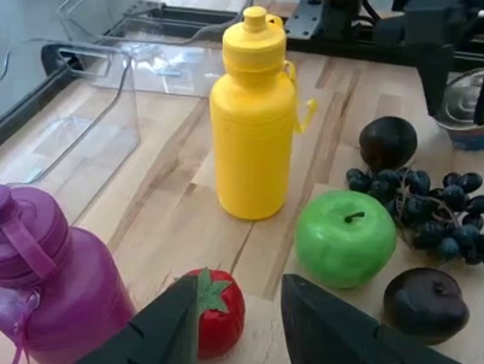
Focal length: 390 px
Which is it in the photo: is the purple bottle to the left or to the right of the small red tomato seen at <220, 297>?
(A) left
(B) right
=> A
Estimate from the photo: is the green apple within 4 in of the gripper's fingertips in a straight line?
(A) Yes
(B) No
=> B
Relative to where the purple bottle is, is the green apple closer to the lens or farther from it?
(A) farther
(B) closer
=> A
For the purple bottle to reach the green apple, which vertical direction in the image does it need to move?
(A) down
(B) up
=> B
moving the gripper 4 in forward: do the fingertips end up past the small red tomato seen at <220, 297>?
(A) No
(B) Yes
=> A
